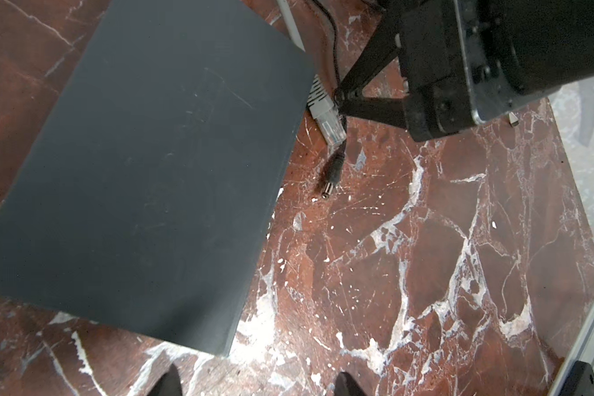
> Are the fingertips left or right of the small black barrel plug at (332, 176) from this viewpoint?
left
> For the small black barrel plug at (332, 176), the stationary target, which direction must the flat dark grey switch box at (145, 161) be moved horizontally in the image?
right
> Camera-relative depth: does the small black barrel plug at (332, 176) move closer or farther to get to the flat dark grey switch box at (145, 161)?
closer
